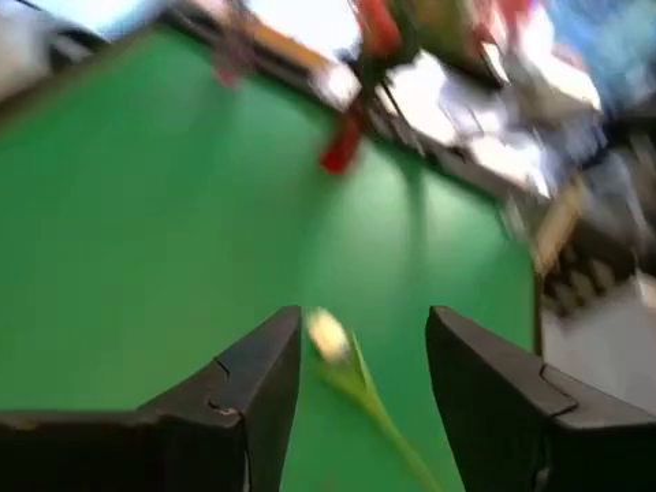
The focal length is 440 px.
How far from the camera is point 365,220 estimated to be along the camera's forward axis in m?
0.631

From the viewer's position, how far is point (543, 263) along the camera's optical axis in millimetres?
714

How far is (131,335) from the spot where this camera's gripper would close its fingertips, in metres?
0.375

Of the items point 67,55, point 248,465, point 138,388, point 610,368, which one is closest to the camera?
point 248,465

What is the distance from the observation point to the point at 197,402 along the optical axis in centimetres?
6.1

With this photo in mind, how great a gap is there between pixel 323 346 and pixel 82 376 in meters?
0.234

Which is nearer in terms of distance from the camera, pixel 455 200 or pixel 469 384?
pixel 469 384

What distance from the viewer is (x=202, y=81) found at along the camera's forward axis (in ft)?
2.229

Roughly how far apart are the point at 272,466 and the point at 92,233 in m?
0.458

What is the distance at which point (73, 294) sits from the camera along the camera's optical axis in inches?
16.62

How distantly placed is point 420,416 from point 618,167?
48.4cm

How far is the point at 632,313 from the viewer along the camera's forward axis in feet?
7.045

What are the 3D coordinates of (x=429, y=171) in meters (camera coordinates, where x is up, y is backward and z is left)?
(0.127, -0.757, -0.173)

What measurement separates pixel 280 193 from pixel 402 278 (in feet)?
0.654

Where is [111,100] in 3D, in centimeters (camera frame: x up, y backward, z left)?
(19.5, -58.8, 29.0)

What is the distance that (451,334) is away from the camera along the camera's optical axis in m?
0.088

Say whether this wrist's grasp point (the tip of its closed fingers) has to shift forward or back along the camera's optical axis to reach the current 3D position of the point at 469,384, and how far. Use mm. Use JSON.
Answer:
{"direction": "back", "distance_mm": 30}

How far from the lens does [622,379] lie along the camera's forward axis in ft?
6.071

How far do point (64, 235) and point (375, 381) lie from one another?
0.364 meters

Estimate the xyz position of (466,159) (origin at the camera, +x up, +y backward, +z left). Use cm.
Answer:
(15.3, -78.6, -24.5)

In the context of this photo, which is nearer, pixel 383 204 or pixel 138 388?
pixel 138 388

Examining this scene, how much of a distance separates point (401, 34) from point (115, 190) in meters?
0.367

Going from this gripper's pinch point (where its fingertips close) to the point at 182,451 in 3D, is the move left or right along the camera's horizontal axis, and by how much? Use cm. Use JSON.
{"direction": "left", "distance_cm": 2.3}

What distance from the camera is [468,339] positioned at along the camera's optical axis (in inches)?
3.35

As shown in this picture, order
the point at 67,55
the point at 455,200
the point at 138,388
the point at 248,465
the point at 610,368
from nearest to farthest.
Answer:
the point at 248,465 → the point at 138,388 → the point at 67,55 → the point at 455,200 → the point at 610,368

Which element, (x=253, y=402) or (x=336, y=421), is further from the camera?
(x=336, y=421)

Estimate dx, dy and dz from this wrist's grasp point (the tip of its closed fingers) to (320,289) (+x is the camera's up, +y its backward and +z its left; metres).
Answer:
(-0.032, -0.424, 0.018)
